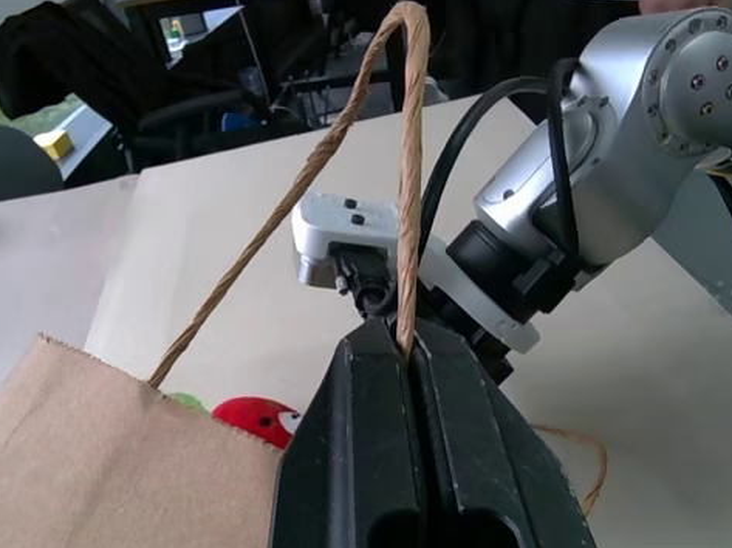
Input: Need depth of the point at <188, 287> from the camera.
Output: 45.4 centimetres
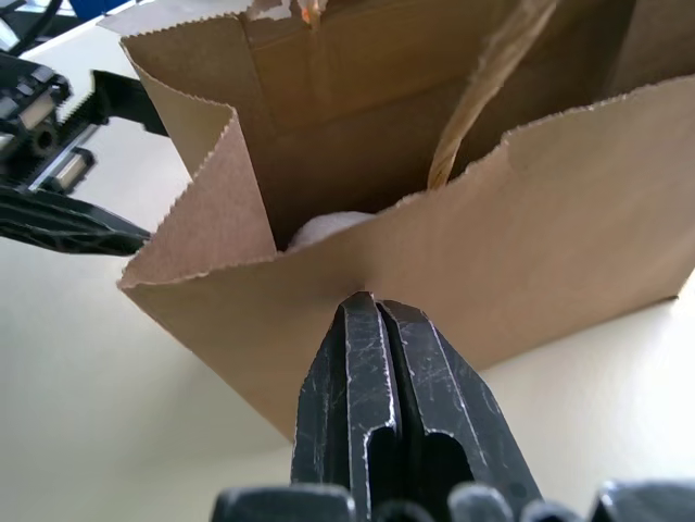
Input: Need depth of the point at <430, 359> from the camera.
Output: 6.8 centimetres
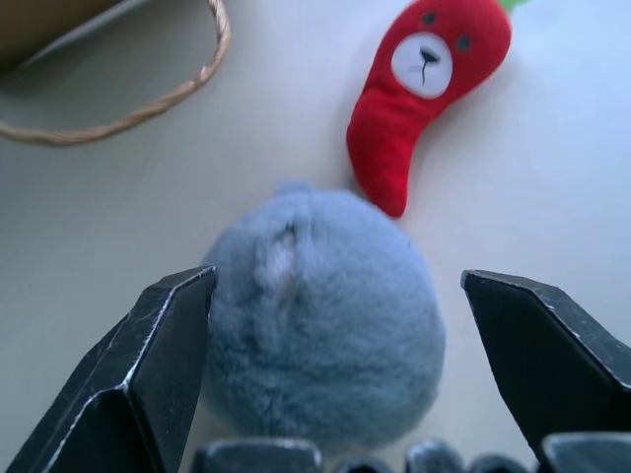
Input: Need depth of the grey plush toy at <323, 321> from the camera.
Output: 9.3 centimetres
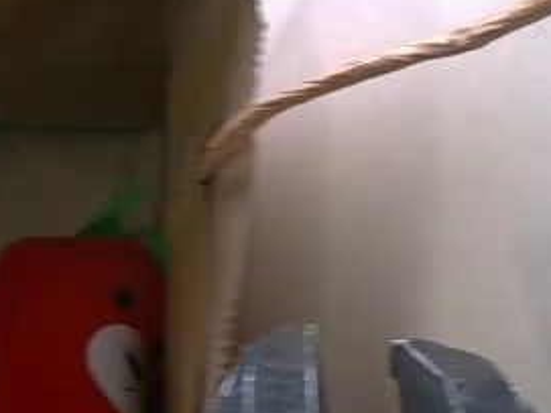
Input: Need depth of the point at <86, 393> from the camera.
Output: 16.0 centimetres
